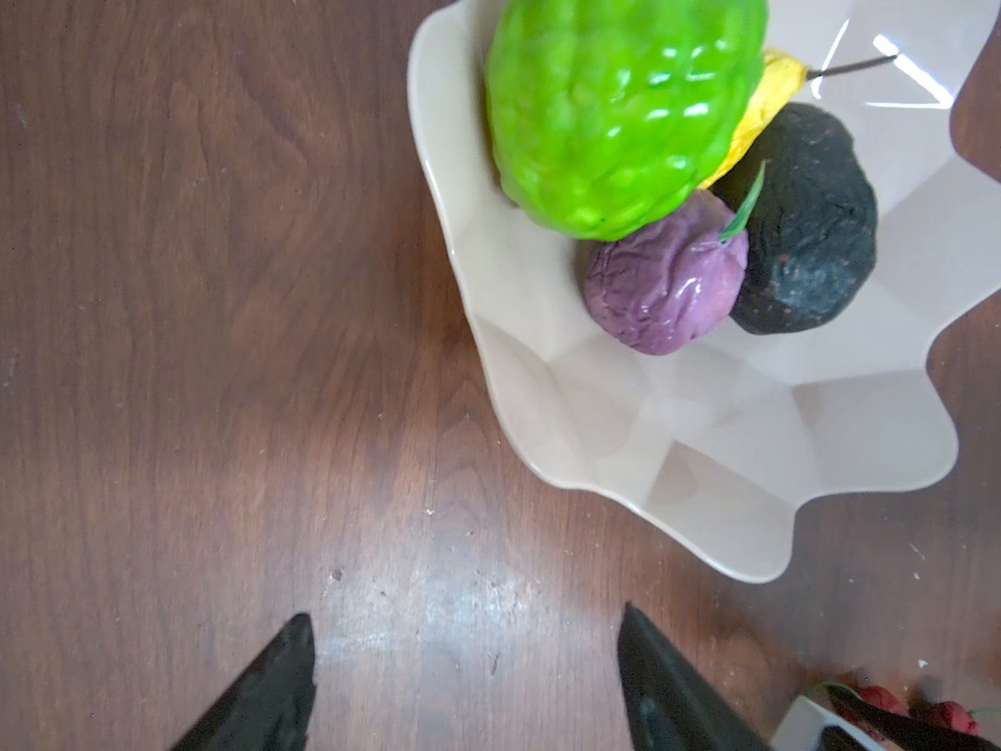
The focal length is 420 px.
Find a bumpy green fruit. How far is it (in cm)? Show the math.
Location: (623, 84)
Edge pixels: (489, 120), (739, 120)
Size in pixels = 739 - 489 = 250 px
Physical size: about 6.7 cm
Distance from the camera = focal length * physical size / size in pixels = 420 * 6.7 / 250 = 11.3 cm
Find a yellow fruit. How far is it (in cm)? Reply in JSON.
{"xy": [786, 71], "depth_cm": 14.4}
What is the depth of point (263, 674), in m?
0.07
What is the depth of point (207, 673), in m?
0.16
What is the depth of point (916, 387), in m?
0.18
